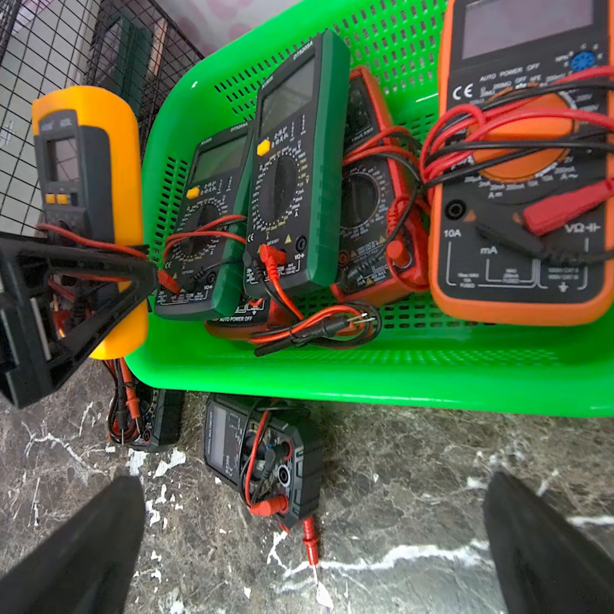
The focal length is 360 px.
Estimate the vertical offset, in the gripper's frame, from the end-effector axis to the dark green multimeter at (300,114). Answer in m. up: 0.077 meters
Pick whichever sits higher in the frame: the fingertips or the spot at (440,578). the fingertips
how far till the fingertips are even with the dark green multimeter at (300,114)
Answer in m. 0.212 meters
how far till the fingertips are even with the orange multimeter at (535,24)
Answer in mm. 151 millimeters
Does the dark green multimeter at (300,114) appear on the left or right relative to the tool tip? left
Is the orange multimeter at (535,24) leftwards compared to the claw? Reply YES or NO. NO
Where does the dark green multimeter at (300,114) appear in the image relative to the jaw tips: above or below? above
